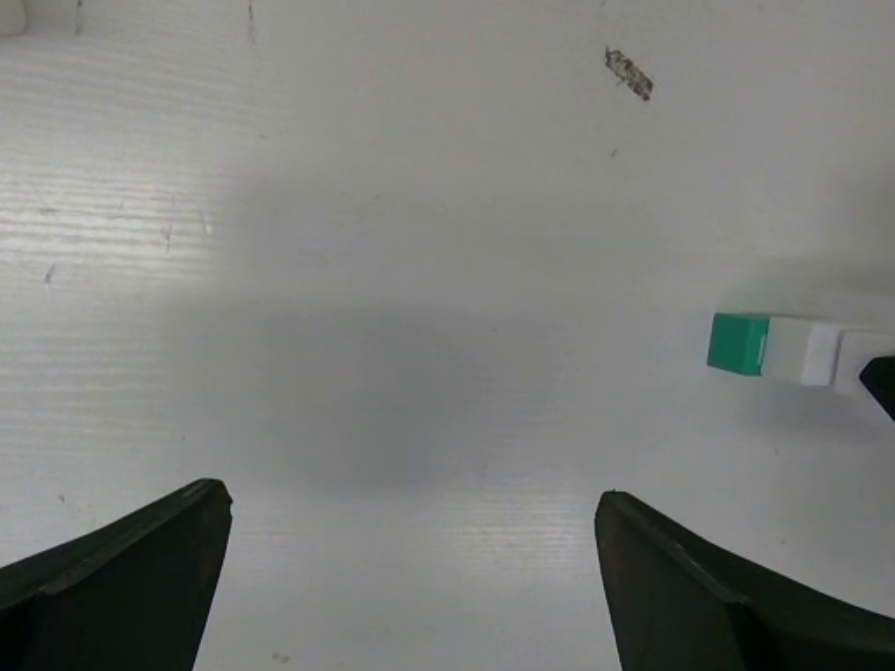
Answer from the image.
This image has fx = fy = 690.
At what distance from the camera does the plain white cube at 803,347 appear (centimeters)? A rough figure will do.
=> 33 centimeters or so.
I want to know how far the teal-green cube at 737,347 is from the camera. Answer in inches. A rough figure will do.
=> 14 inches from the camera.
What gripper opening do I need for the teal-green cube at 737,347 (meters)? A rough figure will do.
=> I'd put it at 0.03 meters.
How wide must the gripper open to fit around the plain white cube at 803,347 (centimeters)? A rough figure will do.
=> Close to 3 centimeters.
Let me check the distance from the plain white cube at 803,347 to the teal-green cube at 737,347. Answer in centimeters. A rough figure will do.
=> It's about 4 centimeters.
